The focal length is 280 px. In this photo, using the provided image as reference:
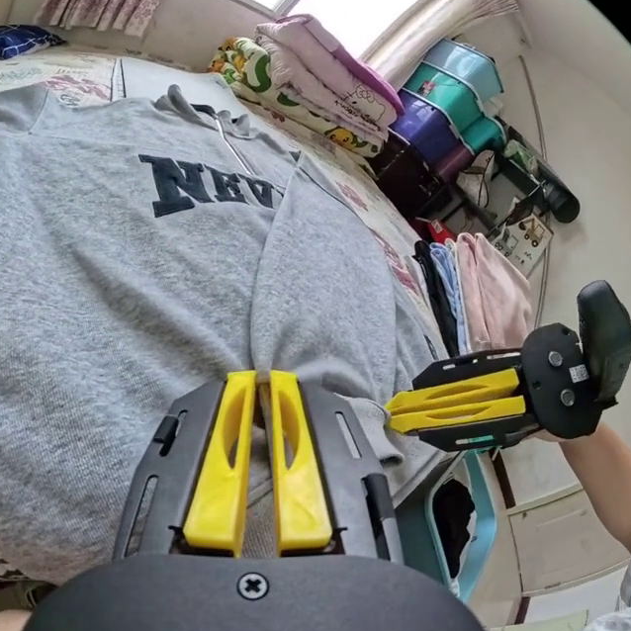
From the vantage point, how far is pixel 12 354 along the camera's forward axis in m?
0.106

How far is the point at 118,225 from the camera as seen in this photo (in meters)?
0.245

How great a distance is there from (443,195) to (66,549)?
11.022 ft

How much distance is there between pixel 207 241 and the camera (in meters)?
0.313

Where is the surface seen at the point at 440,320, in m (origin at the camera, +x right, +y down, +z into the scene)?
(0.395, 0.006, 0.847)

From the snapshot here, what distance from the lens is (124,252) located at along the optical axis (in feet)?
0.759

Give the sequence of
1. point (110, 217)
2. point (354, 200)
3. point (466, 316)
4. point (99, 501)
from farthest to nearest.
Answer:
1. point (354, 200)
2. point (466, 316)
3. point (110, 217)
4. point (99, 501)

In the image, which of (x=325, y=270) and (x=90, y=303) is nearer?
(x=90, y=303)

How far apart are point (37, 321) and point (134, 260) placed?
11.6 centimetres

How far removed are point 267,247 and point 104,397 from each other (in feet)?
0.936

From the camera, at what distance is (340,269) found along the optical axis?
1.594ft

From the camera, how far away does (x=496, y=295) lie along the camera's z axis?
792 millimetres

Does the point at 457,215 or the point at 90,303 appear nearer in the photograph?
the point at 90,303

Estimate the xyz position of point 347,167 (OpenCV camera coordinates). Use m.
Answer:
(0.218, -0.883, 1.576)

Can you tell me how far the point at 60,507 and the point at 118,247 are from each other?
23.8cm

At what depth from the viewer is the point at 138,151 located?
34.3 cm

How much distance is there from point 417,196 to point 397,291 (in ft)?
7.920

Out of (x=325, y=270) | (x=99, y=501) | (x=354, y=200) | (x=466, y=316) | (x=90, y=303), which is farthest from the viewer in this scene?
(x=354, y=200)

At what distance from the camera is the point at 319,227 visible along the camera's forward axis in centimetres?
54.6

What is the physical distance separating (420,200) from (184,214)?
2.851 meters

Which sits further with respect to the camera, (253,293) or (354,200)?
(354,200)

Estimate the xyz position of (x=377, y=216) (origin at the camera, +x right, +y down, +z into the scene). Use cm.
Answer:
(27.9, -43.7, 119.9)

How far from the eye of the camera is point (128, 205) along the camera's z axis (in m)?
0.268
